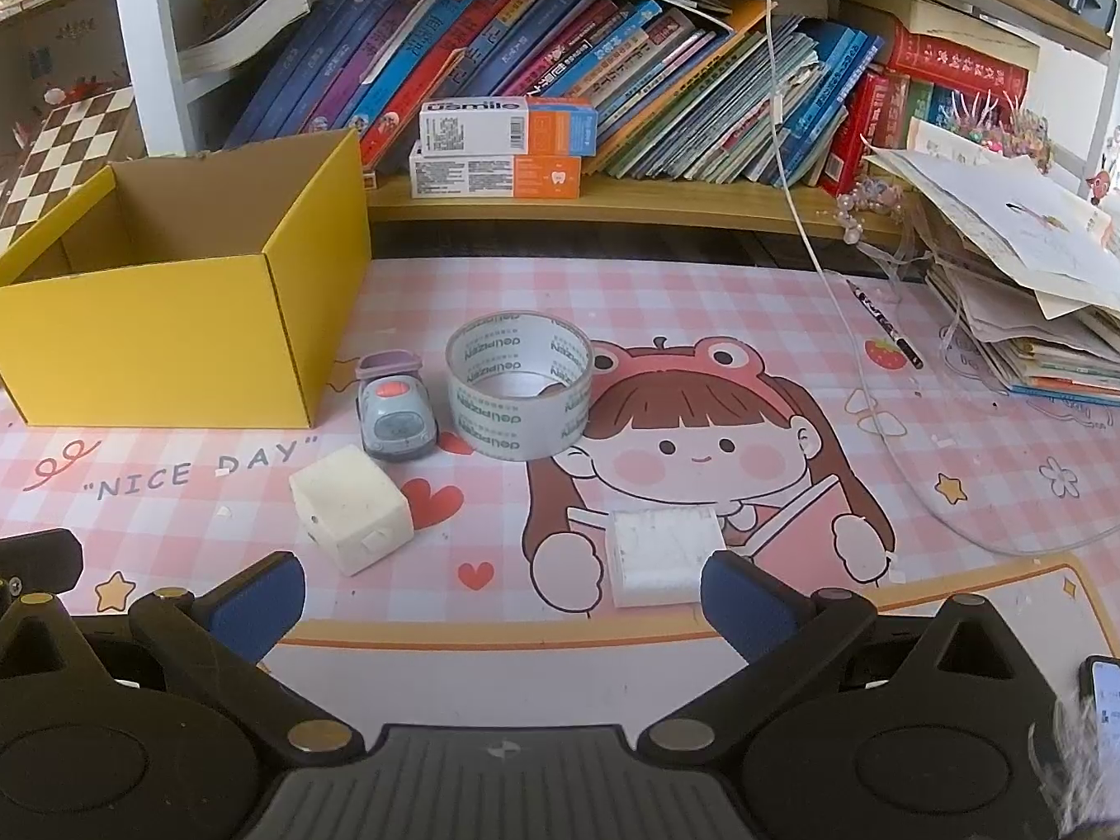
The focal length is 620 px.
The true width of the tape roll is 2.9 inches.
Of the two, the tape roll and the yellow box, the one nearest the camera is the yellow box.
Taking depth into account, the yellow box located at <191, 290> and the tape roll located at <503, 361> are 7.6 inches apart.
